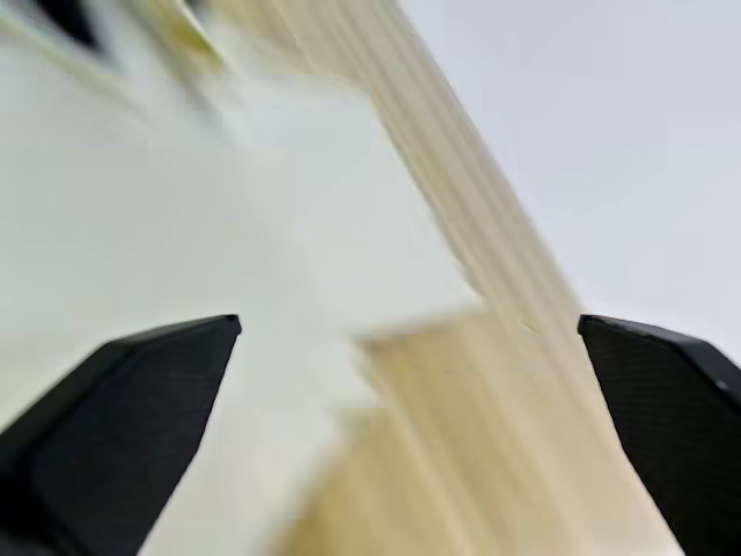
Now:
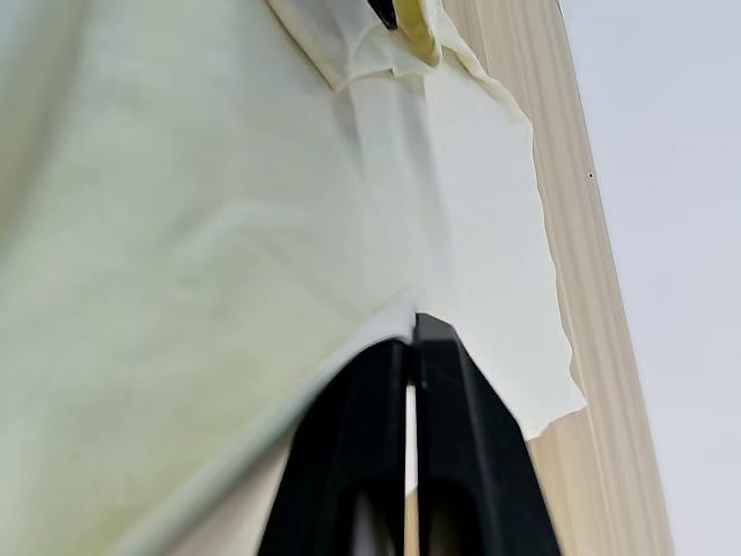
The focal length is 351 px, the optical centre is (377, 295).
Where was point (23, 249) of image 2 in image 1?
out of view
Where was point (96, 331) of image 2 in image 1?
[28, 290]
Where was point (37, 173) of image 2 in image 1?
out of view
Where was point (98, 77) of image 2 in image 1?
out of view
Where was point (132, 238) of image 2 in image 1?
[35, 230]
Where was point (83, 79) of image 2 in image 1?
out of view
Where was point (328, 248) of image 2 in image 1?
[197, 215]
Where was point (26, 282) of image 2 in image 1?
out of view
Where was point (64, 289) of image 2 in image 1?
out of view
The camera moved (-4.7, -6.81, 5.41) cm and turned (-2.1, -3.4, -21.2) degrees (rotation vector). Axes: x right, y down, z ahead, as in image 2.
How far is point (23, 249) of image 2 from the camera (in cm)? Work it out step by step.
In image 1: out of view, so can't triangulate
Depth by eye ≈ 9.0 cm
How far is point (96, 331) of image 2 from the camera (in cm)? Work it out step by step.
In image 1: (28, 290)
Lens distortion: small
Corrected for the turn = (28, 290) rotated by (2.1, 3.4, 21.2) degrees = (90, 162)
Disparity in y = 162 - 331 = -169 px
Pixels from centre = 162 - 295 = -133 px
Depth = (focal length · move down - pixels from centre · move ahead) / disparity = (351 · (-6.81) - (-133) · 5.41) / (-169) = (-2390.31 - (-719.53)) / (-169) = -1670.78 / (-169) = 9.9 cm
